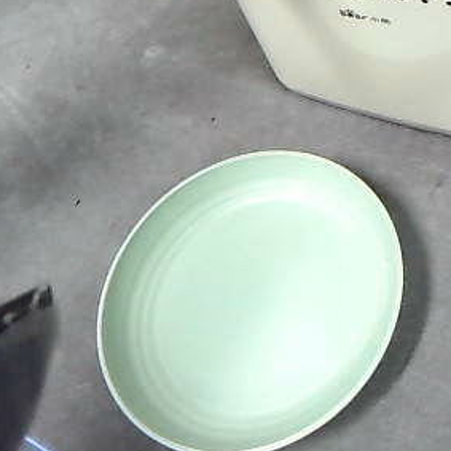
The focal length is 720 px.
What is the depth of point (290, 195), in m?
0.49
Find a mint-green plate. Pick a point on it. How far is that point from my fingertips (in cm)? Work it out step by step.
Where the fingertips would meet: at (311, 305), depth ≈ 13.4 cm
Mint-green plate: at (252, 295), depth ≈ 46.1 cm
Forward = object depth - fingertip depth = 46.1 - 13.4 = 32.7 cm
Right of the fingertips ≈ -3.8 cm
Down from the fingertips ≈ 5.7 cm
Total distance = √(forward² + right² + down²) = √(32.7² + (-3.8)² + 5.7²) = 33.4 cm
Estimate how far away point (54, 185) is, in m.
0.57
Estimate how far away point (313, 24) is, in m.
0.43
